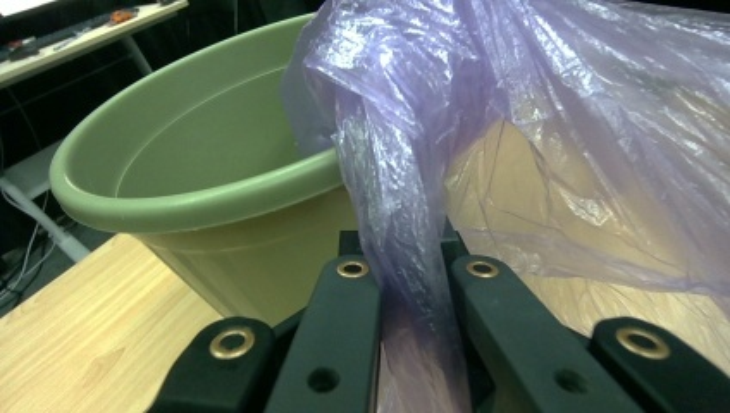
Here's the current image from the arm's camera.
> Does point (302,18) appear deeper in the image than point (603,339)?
yes
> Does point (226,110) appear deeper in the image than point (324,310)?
yes
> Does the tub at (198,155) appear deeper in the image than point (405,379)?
yes
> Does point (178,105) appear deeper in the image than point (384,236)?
yes
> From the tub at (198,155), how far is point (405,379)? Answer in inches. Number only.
9.2
